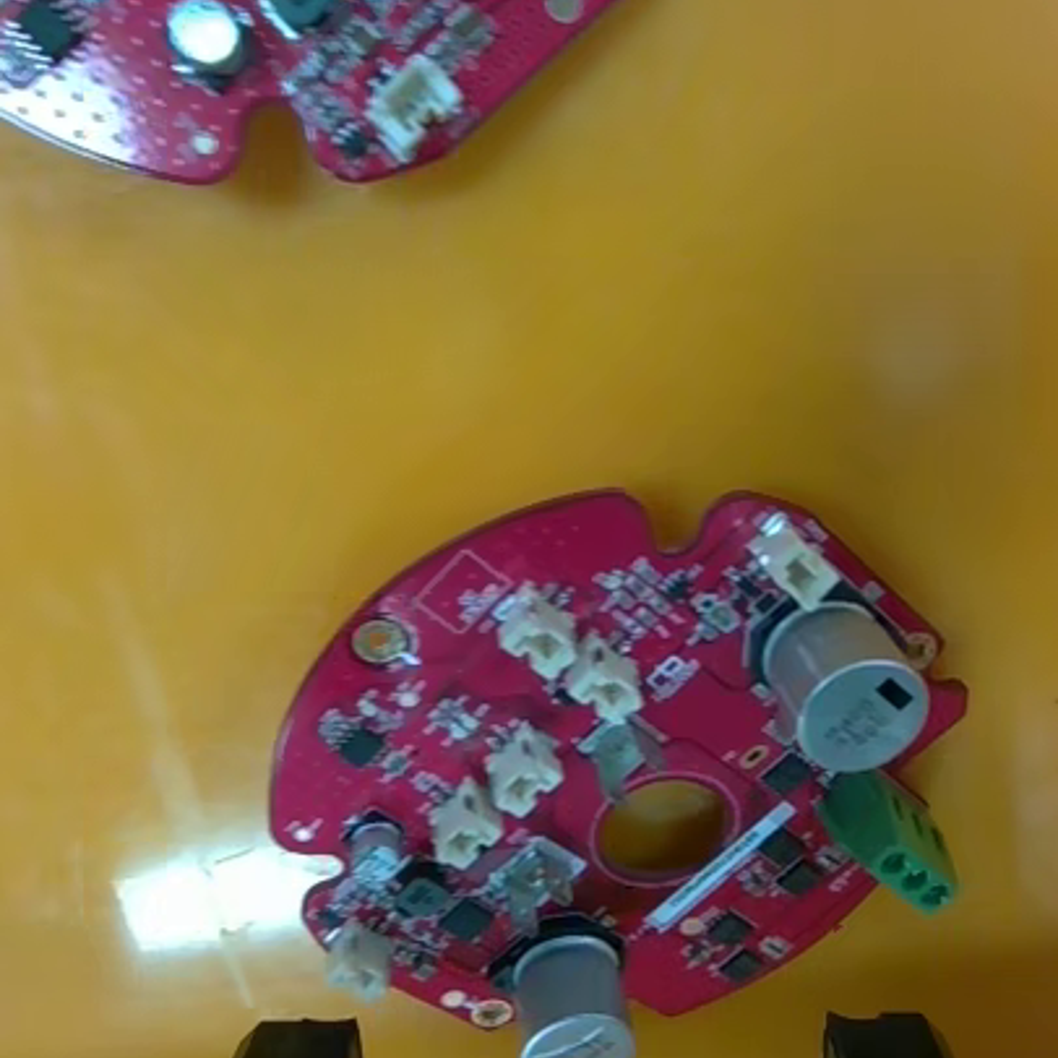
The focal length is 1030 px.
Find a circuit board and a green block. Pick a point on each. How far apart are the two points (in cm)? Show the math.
Circuit board: at (483, 738), depth ≈ 13.1 cm
Green block: at (871, 819), depth ≈ 13.8 cm
Offset across the image ≈ 5.3 cm
Depth offset = 13.8 - 13.1 = 0.7 cm
Total distance = sqrt(offset across the image^2 + depth offset^2) = sqrt(5.3^2 + 0.7^2) = 5.3 cm
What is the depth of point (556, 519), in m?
0.12
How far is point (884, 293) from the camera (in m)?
0.12
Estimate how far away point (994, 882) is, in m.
0.16
